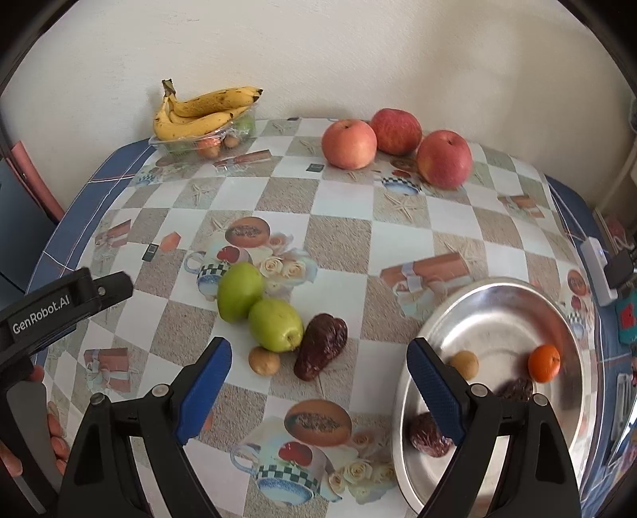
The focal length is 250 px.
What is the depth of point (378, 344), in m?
0.197
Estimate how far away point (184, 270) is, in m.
0.242
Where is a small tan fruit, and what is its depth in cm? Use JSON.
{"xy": [264, 360], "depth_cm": 17.6}
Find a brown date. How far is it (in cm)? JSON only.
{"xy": [323, 358], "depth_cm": 17.4}
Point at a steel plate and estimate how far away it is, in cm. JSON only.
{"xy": [497, 303], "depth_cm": 18.8}
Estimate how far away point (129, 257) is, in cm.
25.6
